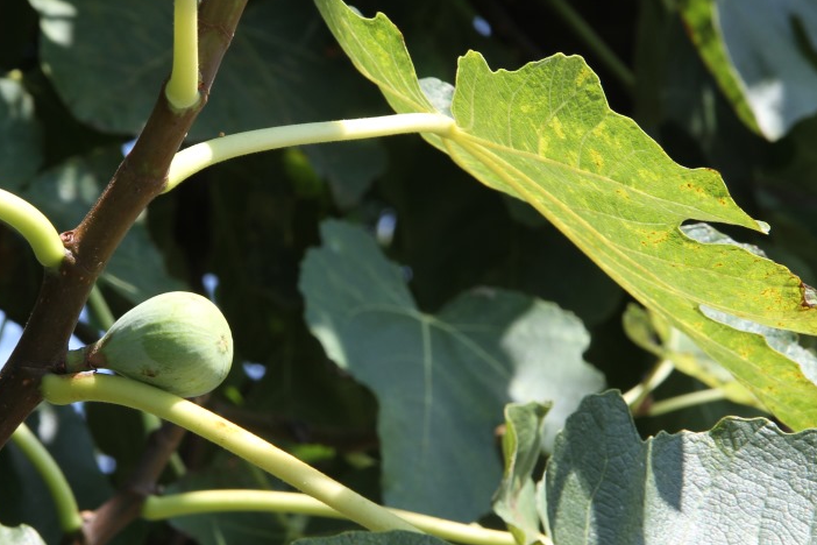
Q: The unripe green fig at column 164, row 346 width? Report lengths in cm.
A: 2.1 cm
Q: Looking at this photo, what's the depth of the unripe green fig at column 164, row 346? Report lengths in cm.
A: 42.0 cm
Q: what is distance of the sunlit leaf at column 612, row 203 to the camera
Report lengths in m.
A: 0.464 m
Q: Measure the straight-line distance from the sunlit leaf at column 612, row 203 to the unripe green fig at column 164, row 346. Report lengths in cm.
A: 11.9 cm
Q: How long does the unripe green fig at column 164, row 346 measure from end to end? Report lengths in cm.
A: 3.5 cm
